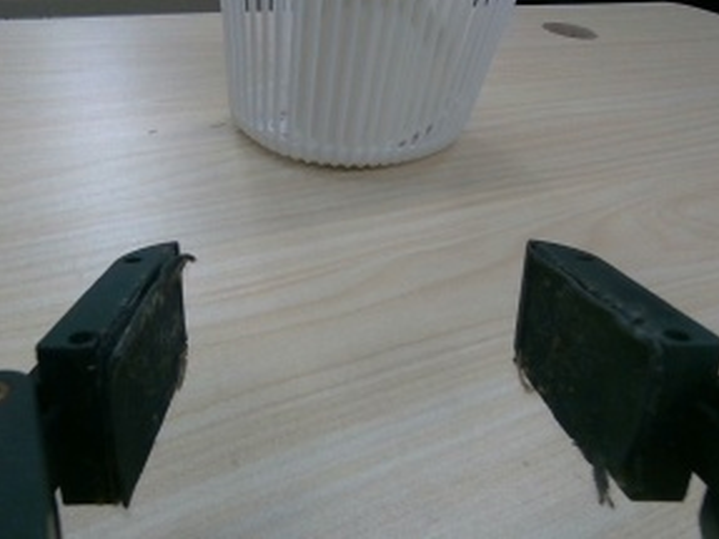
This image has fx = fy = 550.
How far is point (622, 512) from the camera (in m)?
0.135
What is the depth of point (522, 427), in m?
0.153
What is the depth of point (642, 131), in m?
0.338
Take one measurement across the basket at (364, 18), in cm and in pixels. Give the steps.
Physical span ≈ 12.0 cm
Edge pixels: (226, 51), (492, 51)
Span in the image = 492 - 226 = 266 px
